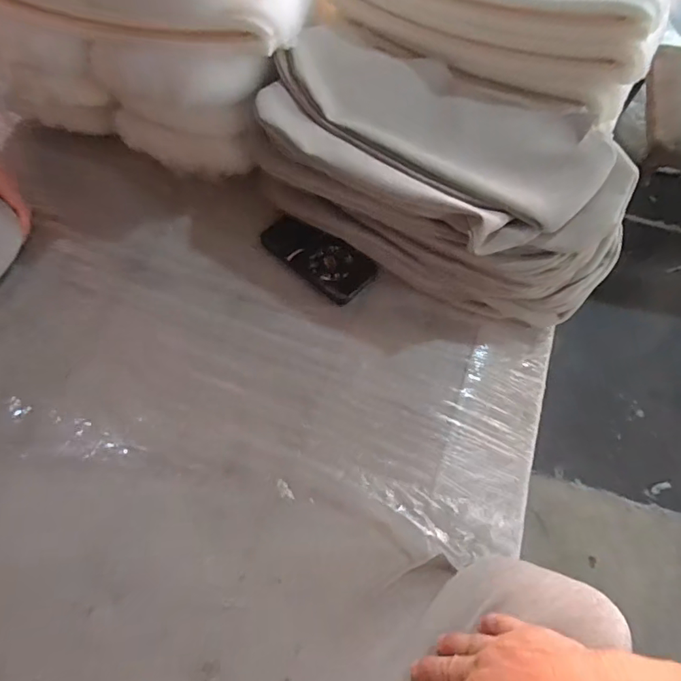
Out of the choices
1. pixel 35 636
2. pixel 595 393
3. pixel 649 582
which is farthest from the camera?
pixel 595 393

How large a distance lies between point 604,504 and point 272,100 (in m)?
1.214

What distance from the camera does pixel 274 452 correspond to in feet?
1.923

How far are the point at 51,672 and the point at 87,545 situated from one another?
11.4 cm

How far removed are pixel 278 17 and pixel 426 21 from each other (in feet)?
0.722

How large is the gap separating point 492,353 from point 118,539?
19.46 inches

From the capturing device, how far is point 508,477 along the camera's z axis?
59.2 centimetres

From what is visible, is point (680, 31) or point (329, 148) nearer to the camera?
point (329, 148)

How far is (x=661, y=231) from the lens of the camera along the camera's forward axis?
1665 millimetres

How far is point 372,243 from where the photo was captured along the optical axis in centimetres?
68.4

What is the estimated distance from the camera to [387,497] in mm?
566

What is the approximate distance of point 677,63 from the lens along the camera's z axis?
1.386 metres

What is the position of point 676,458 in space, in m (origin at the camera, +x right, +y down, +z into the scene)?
(0.896, 0.315, 1.338)

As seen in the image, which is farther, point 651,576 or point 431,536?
point 651,576

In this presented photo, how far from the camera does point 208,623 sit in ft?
1.673

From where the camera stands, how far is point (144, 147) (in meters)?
0.752

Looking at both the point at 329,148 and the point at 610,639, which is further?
the point at 329,148

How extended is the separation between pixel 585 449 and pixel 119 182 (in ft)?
4.219

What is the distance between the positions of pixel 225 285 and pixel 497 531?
1.483ft

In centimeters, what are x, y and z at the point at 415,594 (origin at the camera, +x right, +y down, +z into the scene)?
(7.6, 25.5, 50.4)

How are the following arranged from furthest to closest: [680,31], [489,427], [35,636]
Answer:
[680,31]
[489,427]
[35,636]

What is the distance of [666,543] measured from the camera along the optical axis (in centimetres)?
123.6

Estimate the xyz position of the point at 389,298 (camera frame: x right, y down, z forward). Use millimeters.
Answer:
(66, -57, 675)
